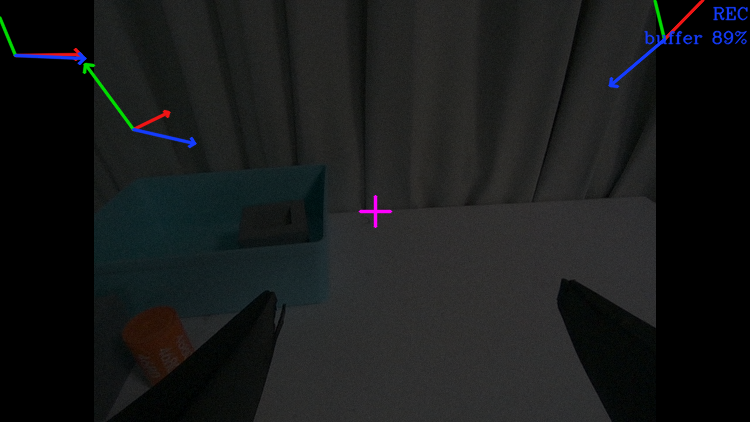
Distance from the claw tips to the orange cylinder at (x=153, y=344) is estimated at 0.32 m.
